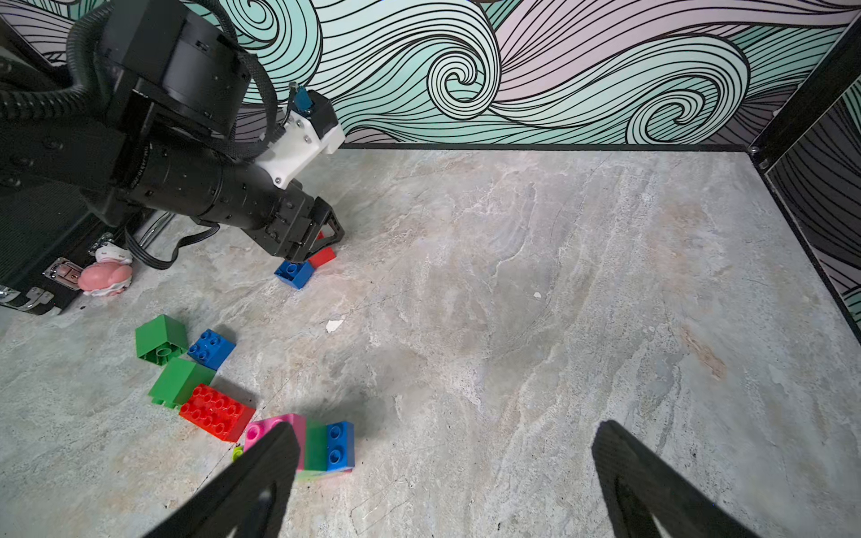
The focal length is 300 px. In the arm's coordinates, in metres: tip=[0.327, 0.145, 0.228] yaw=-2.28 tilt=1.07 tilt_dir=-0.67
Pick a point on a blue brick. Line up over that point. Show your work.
Blue brick: at (210, 350)
Going straight down, the gripper lands at: (456, 474)
Offset right in the image ≈ -0.275 m
Offset up in the image ≈ 0.108 m
Image right, in the arm's axes = (cos(yaw), sin(yaw)) = (cos(-2.28), sin(-2.28)) = (-0.651, -0.759)
Image up, in the arm's axes = (-sin(yaw), cos(yaw)) = (0.759, -0.651)
Move = offset right · image right + offset up · image up = -0.275 · (-0.651, -0.759) + 0.108 · (0.759, -0.651) = (0.261, 0.138) m
Target = tip + move = (0.327, 0.145) + (0.261, 0.138) = (0.588, 0.283) m
Length of the move = √(0.261² + 0.138²) = 0.295 m
Lined up to begin with (within 0.02 m)? 0.295 ≥ 0.02, so no
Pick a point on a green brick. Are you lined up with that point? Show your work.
Green brick: at (159, 337)
Going straight down, the gripper lands at: (456, 474)
Offset right in the image ≈ -0.333 m
Offset up in the image ≈ 0.118 m
Image right, in the arm's axes = (cos(yaw), sin(yaw)) = (cos(-2.28), sin(-2.28)) = (-0.651, -0.759)
Image up, in the arm's axes = (-sin(yaw), cos(yaw)) = (0.759, -0.651)
Move = offset right · image right + offset up · image up = -0.333 · (-0.651, -0.759) + 0.118 · (0.759, -0.651) = (0.306, 0.176) m
Target = tip + move = (0.327, 0.145) + (0.306, 0.176) = (0.633, 0.321) m
Length of the move = √(0.306² + 0.176²) = 0.353 m
Lined up (within 0.02 m)? 0.353 ≥ 0.02, so no
